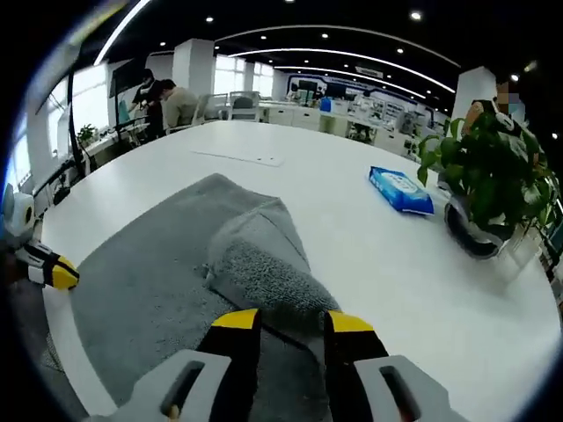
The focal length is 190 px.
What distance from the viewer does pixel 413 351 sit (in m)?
0.120

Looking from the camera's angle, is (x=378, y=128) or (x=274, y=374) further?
(x=378, y=128)

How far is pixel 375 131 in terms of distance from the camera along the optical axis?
2056 millimetres

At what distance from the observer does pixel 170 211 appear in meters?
0.246

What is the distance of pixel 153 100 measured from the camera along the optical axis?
1.400m

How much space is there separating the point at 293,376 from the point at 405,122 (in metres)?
3.364

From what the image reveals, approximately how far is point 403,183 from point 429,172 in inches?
18.20

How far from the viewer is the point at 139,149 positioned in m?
0.565

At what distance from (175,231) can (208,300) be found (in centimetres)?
11.6

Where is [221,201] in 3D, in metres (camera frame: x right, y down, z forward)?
(-0.107, -0.036, 0.278)

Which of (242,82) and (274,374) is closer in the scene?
(274,374)

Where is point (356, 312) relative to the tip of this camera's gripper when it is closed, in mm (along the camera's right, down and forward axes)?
(56, 32, 34)

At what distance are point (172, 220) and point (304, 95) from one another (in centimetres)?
560.8

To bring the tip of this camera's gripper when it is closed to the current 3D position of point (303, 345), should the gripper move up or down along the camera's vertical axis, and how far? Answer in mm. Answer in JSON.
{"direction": "down", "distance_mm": 36}

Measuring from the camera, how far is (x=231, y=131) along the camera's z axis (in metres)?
0.740

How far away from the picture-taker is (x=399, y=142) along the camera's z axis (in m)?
1.944

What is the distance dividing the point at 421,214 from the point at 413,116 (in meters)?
3.096

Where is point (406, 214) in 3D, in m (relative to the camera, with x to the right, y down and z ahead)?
(0.240, -0.021, 0.325)

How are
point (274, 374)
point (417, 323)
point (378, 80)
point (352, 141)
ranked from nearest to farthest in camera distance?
1. point (274, 374)
2. point (417, 323)
3. point (352, 141)
4. point (378, 80)

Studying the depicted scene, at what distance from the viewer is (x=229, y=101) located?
2.190 metres

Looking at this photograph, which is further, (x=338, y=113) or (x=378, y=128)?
(x=338, y=113)

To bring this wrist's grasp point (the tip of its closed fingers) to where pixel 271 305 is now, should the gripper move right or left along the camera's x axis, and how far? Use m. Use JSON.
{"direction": "left", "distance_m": 0.023}

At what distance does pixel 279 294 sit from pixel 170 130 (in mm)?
2021

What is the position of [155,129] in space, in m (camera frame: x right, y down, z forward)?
(-1.627, -1.152, 1.601)

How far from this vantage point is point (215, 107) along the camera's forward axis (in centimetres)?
223.5

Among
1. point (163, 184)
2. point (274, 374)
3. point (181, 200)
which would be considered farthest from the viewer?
point (163, 184)

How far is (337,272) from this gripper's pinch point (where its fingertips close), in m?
0.085
